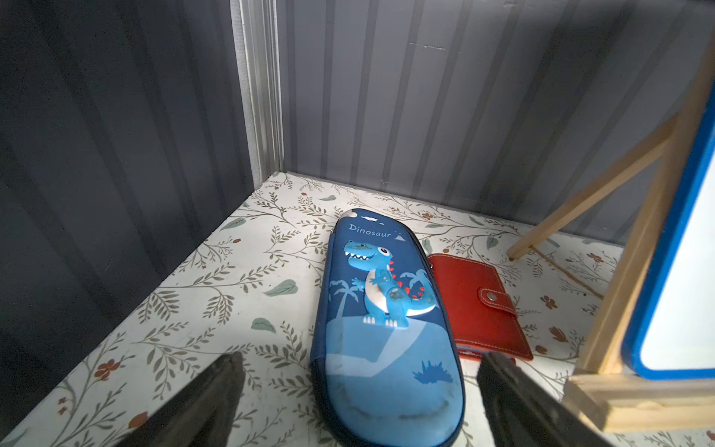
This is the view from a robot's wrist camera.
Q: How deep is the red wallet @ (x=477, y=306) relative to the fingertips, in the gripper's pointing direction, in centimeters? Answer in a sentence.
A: It's 11.8 cm.
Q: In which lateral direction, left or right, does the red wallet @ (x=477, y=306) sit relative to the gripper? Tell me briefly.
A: From what I can see, right.
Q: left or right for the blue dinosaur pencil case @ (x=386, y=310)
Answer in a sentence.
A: The answer is right.
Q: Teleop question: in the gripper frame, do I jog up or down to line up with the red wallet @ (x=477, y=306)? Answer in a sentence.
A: To aim directly at the red wallet @ (x=477, y=306), the end effector must shift, in its own frame, down.
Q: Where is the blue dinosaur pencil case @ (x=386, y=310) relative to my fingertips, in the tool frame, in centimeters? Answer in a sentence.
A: Shift 2.4 cm right, 6.2 cm down and 8.9 cm forward.
